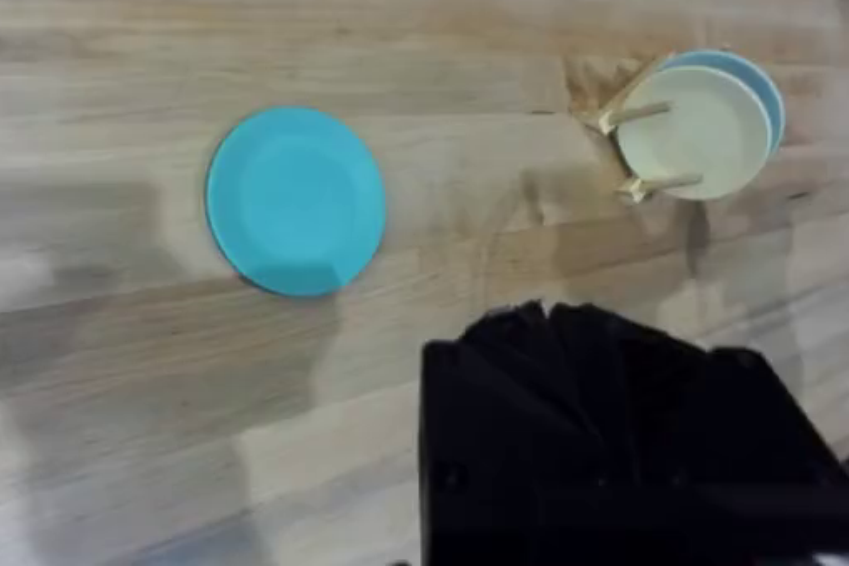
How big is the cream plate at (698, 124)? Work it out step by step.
Real span ≈ 10.8 cm
Edge pixels: (693, 67), (693, 197)
Span in the image = 197 − 67 = 130 px
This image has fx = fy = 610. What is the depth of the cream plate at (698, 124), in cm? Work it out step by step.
Depth = focal length × real span ÷ span in the image = 610 × 10.8 ÷ 130 = 50.7 cm
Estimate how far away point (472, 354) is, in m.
0.161
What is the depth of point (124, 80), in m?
0.326
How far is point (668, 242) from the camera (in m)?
0.572
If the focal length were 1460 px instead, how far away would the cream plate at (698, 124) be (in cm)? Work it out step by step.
Depth = focal length × real span ÷ span in the image = 1460 × 10.8 ÷ 130 = 121.3 cm
